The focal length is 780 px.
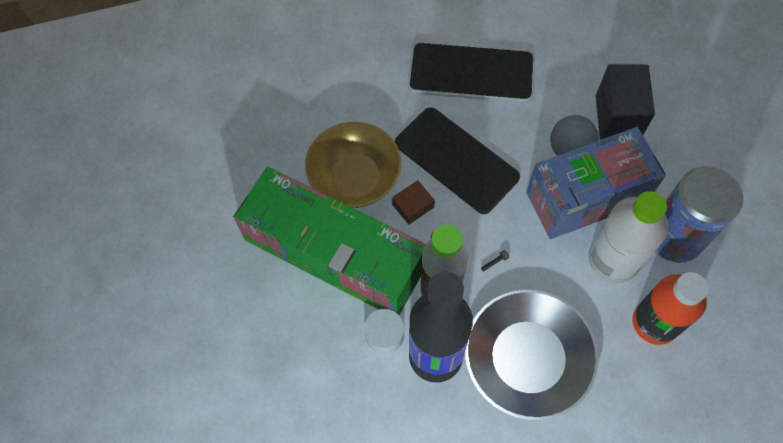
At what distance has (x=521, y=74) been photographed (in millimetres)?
997

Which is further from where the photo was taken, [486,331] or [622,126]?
[622,126]

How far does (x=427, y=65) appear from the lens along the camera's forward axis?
1005mm

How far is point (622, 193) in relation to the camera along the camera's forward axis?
86.1 cm

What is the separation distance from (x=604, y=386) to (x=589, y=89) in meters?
0.38

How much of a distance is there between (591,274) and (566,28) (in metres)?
0.35

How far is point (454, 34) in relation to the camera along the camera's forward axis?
1.03 metres

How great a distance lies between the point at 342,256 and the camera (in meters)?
0.83

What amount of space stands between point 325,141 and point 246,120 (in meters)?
0.12

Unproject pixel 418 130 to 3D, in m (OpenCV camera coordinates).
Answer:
(0.034, -0.113, 0.966)

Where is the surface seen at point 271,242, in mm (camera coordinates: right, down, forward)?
(-135, 23, 866)

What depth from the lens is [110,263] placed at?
0.91m

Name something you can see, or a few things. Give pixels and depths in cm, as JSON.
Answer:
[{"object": "bottle", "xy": [443, 255], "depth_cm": 75.3}, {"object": "plate", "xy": [532, 354], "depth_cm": 85.4}]

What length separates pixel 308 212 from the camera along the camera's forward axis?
0.85 meters

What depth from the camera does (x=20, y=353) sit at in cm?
86.8

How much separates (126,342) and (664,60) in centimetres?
75.4

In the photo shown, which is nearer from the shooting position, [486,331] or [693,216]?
[693,216]

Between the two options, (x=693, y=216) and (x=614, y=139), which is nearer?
(x=693, y=216)
